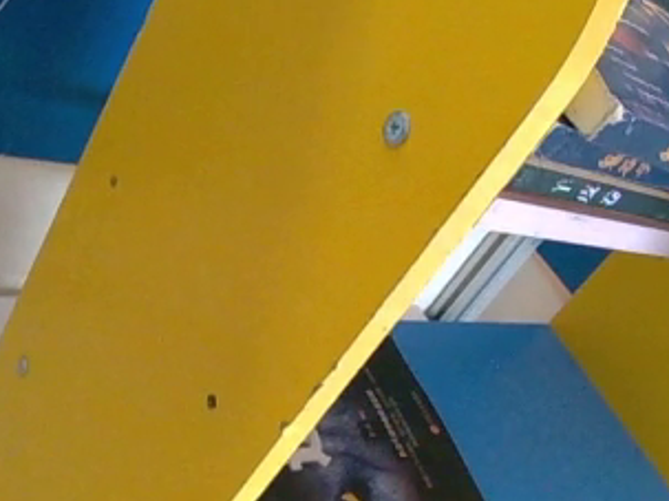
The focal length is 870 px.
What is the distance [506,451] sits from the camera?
62.2 cm

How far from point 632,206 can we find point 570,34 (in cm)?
9.5

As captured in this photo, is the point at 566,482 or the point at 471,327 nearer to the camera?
the point at 566,482

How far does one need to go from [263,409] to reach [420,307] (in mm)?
743

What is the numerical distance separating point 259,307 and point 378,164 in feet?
0.245

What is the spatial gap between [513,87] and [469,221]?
1.62 inches

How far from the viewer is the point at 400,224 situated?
0.859ft

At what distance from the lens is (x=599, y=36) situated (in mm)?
222

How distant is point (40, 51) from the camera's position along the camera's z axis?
1.861ft

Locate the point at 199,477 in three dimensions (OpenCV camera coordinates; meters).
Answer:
(-0.052, 0.088, 0.334)

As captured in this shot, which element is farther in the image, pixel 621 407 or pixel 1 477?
pixel 621 407

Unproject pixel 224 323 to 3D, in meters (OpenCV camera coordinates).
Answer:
(-0.041, 0.027, 0.328)

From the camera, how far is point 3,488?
0.479 meters

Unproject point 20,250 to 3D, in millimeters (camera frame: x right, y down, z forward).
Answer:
(-240, 0, 680)

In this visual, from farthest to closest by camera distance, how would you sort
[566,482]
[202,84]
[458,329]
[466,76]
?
1. [458,329]
2. [566,482]
3. [202,84]
4. [466,76]

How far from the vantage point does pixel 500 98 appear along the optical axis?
23.6 centimetres

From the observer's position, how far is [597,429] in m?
0.711

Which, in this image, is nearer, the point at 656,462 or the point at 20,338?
the point at 20,338

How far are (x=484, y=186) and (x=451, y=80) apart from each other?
33 mm

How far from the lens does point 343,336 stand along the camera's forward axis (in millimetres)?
279

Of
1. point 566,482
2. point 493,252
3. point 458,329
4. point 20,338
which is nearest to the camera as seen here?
point 20,338

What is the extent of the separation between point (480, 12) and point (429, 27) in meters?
0.019

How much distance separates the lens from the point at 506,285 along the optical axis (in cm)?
98.7
